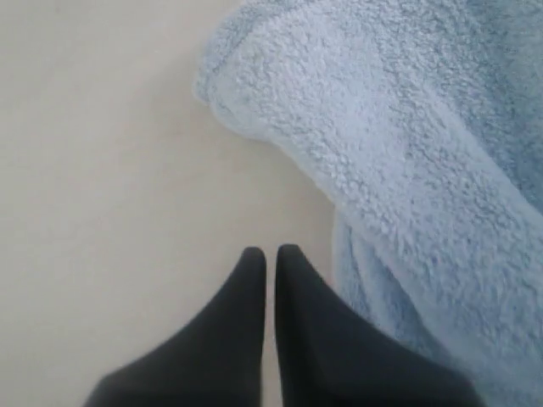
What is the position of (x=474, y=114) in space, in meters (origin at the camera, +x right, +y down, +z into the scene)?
(0.081, -0.028, 0.167)

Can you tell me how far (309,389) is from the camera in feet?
0.184

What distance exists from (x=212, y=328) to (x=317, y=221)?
4.88 inches

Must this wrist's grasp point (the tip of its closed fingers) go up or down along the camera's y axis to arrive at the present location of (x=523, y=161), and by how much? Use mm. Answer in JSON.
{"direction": "up", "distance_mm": 41}

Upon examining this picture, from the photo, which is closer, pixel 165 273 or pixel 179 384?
pixel 179 384

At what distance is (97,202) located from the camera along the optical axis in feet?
0.817

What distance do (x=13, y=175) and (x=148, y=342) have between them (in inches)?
5.69

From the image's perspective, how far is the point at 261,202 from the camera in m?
0.204

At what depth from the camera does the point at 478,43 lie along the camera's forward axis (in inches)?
6.58

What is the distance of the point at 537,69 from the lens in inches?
6.24

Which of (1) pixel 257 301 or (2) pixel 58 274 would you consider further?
(2) pixel 58 274

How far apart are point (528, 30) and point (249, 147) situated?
12.5cm

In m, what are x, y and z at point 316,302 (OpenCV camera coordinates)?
(0.009, 0.024, 0.084)

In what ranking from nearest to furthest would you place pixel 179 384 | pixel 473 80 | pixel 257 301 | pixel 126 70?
pixel 179 384
pixel 257 301
pixel 473 80
pixel 126 70

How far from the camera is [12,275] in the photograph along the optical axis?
277 mm

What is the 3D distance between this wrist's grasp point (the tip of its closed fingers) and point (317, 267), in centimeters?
7.6

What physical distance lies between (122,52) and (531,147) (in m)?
0.210

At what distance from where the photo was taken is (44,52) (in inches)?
10.51

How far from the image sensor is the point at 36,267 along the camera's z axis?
0.882 ft

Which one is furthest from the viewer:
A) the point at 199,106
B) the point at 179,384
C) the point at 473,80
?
the point at 199,106

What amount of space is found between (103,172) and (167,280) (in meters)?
0.075

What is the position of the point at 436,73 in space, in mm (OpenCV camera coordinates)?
(67, -45, 169)

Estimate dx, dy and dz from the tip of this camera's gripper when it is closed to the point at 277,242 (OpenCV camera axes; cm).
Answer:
(0.2, -0.4, 8.1)

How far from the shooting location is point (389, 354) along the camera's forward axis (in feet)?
0.211

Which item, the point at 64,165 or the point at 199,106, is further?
the point at 64,165

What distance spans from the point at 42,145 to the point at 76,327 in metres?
0.115

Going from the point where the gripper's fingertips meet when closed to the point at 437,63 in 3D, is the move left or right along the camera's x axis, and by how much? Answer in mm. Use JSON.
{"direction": "right", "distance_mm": 66}
